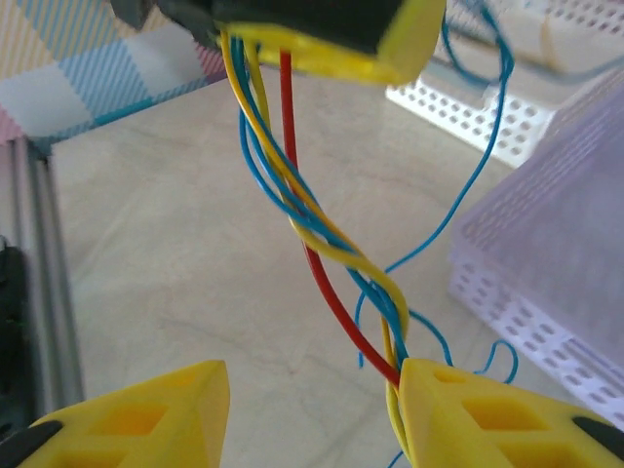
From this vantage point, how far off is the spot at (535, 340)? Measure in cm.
That's 25.1 cm.
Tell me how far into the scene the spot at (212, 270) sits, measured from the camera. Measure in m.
That's 0.356 m.
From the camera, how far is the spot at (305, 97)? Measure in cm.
It's roughly 50.2 cm from the lens.
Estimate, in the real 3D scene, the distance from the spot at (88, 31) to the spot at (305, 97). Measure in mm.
About 284 mm apart.
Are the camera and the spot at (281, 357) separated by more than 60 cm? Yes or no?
no
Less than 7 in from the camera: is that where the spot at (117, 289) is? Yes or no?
no
